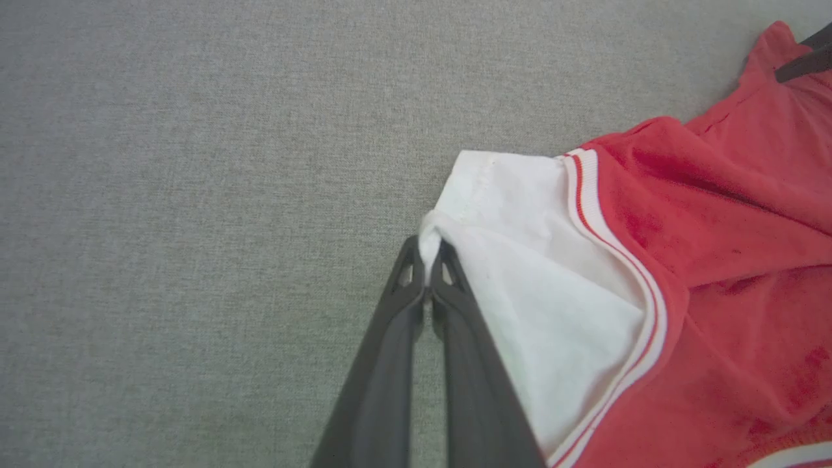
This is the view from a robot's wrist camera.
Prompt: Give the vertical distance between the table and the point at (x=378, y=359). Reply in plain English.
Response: Its height is 7.8 cm.

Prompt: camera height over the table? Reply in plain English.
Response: It's 14.6 cm up.

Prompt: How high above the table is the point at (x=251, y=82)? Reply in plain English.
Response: Its height is 0.0 cm.

